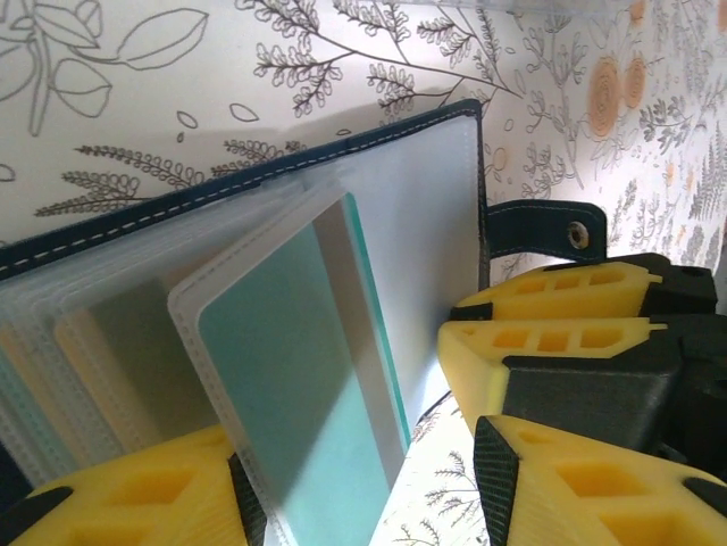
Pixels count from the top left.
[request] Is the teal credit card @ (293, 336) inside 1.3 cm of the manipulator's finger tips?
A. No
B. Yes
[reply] A. No
